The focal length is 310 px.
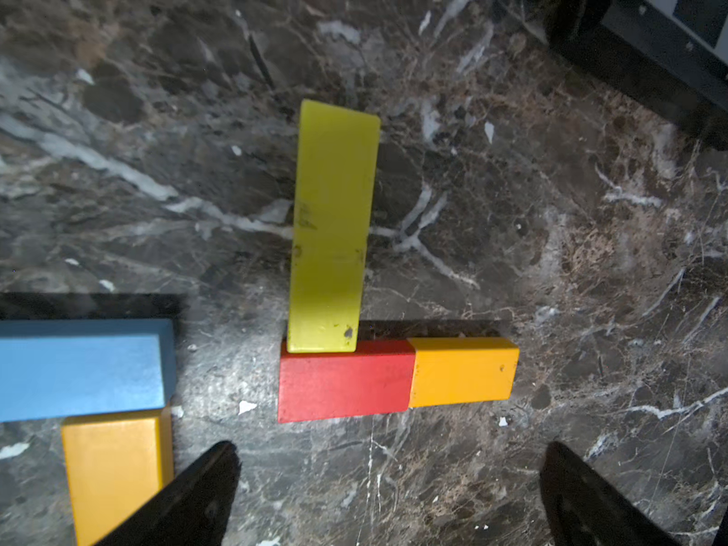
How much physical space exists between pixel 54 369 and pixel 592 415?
292mm

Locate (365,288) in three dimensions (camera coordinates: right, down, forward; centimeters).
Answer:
(0.1, 0.7, 14.7)

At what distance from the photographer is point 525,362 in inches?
7.09

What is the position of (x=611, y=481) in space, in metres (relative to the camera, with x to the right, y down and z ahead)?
(0.200, 0.156, 0.229)

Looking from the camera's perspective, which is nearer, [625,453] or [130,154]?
[130,154]

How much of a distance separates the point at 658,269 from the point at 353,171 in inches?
8.45

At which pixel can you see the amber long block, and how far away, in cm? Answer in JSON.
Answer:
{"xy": [115, 472], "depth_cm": 12.4}

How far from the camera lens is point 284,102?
0.401 feet

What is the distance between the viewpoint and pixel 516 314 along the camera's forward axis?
0.171m

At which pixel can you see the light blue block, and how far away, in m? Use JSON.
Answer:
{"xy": [57, 371], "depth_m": 0.112}

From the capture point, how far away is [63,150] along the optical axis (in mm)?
111

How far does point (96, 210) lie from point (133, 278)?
2.5cm

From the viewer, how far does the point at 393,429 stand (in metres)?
0.168

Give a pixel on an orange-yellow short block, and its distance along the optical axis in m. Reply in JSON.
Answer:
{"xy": [461, 371], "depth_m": 0.152}

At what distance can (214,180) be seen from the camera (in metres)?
0.123

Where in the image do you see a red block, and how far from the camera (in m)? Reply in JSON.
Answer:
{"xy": [346, 380], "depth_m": 0.138}

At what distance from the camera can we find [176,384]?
0.448 feet

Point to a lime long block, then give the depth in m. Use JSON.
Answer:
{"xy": [332, 225], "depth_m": 0.123}

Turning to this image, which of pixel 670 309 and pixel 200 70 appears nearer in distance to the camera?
pixel 200 70

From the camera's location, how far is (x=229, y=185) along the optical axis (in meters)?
0.124

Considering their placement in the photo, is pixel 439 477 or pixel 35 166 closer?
pixel 35 166

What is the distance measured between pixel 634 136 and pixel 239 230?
0.212 m
